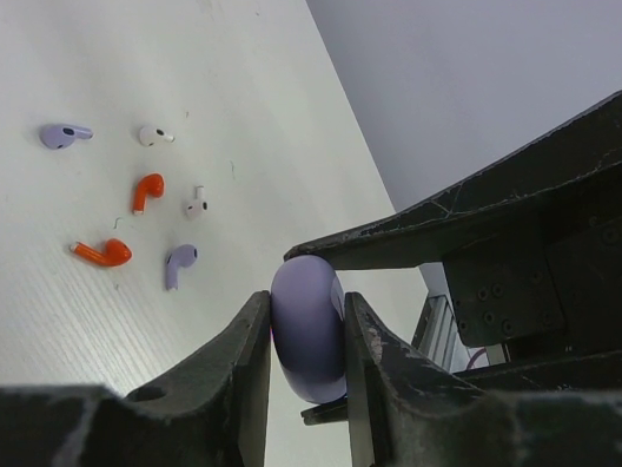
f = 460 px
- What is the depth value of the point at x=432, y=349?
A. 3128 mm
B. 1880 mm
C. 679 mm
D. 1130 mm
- C. 679 mm
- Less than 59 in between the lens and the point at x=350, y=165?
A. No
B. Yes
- B. Yes
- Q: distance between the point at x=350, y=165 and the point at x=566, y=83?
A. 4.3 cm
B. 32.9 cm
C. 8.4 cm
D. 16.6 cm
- B. 32.9 cm
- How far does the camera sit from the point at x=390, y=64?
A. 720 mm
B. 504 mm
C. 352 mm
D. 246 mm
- A. 720 mm
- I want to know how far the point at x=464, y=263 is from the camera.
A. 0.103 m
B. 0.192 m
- B. 0.192 m
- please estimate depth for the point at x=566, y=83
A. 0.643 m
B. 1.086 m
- A. 0.643 m
